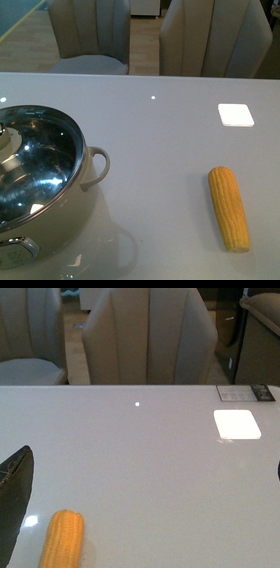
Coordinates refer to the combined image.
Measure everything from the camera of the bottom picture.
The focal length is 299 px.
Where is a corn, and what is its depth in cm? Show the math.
Location: (61, 538)
Endpoints: (46, 537), (82, 544)
Size in the image = sqrt((82 - 46)^2 + (544 - 537)^2) = 37 px
Actual size: about 5.0 cm
Distance from the camera = focal length * actual size / size in the image = 299 * 5.0 / 37 = 40.4 cm
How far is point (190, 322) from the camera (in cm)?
97.6
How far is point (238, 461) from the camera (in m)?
0.589
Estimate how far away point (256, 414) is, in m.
0.717
